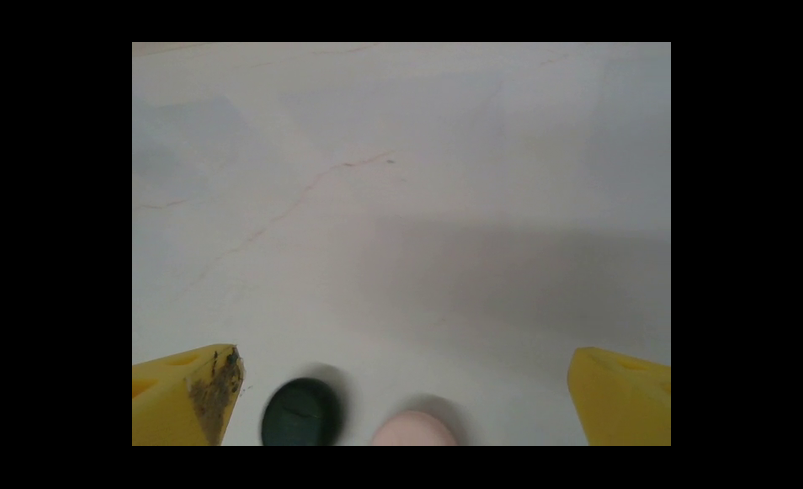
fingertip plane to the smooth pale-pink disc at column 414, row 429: 38 millimeters
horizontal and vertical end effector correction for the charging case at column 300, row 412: 58 millimeters to the left and 96 millimeters down
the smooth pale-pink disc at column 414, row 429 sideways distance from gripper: 6 millimeters to the right
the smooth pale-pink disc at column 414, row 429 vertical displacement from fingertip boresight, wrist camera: 86 millimeters down
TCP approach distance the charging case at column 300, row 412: 54 millimeters
